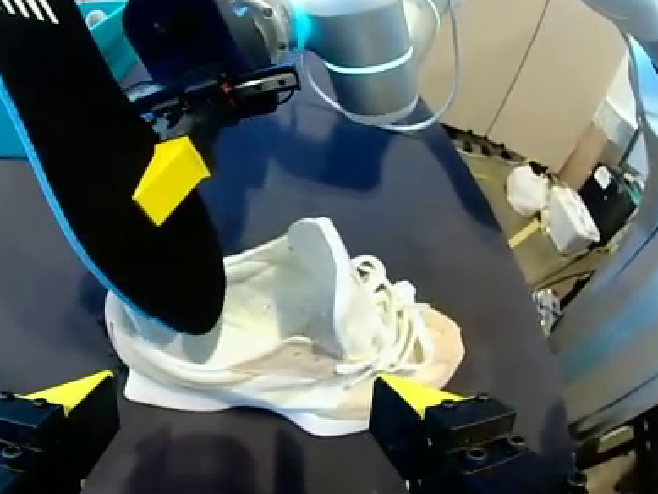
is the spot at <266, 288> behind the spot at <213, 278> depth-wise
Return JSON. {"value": true}
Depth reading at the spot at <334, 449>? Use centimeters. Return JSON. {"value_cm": 25.8}
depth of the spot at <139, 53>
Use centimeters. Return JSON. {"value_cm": 18.5}
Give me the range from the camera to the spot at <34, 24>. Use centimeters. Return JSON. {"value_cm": 8.4}
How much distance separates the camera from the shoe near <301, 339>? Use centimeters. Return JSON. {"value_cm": 18.8}
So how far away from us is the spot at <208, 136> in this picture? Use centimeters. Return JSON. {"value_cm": 17.8}
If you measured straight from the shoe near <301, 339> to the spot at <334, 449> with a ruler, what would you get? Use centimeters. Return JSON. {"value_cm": 13.5}
